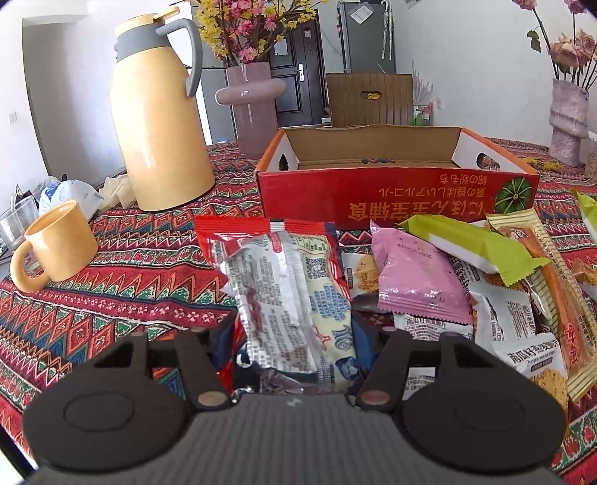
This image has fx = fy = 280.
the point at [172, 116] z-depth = 33.4 centimetres
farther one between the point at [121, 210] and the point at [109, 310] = the point at [121, 210]
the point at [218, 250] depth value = 15.0 centimetres
